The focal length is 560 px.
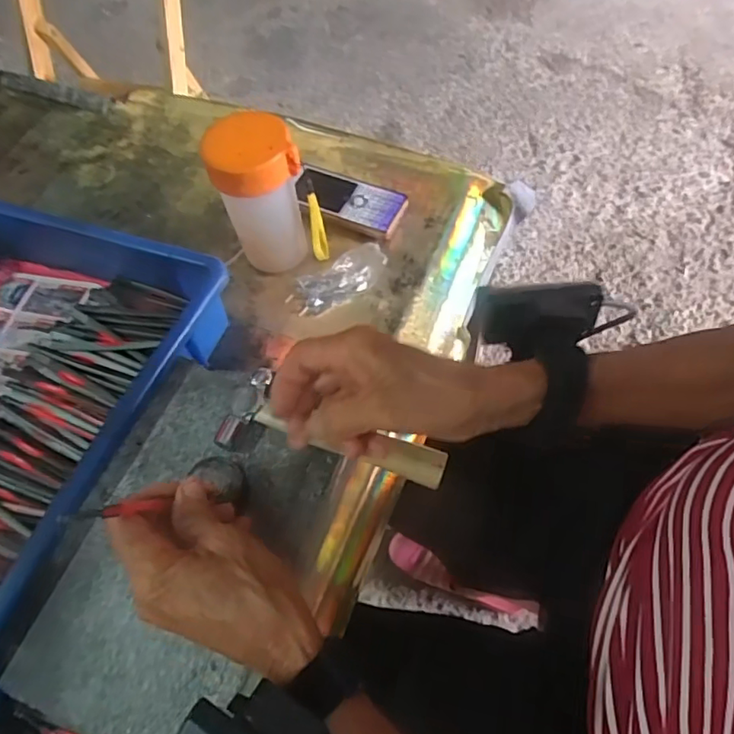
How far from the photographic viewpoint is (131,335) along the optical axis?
1.505ft

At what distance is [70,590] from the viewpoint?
1.125 feet

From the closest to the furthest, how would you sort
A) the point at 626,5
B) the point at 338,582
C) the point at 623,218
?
the point at 338,582
the point at 623,218
the point at 626,5

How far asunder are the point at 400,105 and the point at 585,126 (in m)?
0.483

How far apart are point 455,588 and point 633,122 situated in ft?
3.984

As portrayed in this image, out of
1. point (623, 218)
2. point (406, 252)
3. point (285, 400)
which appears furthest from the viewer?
point (623, 218)

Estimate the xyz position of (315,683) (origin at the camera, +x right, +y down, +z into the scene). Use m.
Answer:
(-0.022, 0.136, 0.241)

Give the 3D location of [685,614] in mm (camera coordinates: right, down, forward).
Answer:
(150, 117, 263)

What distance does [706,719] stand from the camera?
0.231 metres

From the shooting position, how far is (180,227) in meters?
0.576

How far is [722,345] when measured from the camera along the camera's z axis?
0.305 meters

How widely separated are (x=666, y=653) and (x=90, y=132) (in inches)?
28.88

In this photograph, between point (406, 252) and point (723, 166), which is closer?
point (406, 252)

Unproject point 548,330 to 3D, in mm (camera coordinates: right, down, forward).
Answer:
(103, -21, 318)

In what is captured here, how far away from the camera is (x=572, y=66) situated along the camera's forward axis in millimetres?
1522

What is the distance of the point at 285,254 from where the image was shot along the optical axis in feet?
1.704

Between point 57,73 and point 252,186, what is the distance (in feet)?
3.242

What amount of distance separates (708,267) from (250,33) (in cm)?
142.0

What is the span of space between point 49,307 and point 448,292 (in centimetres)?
37.2

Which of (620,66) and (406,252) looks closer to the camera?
(406,252)

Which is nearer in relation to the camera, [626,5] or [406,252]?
[406,252]

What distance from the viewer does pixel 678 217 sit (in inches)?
48.33

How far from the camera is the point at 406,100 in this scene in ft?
4.955
